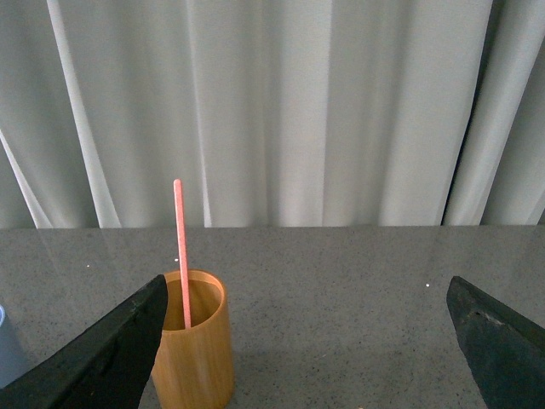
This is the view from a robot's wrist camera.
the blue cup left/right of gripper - Left.
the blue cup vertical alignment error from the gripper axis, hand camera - 9 inches down.
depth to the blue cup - 13 inches.
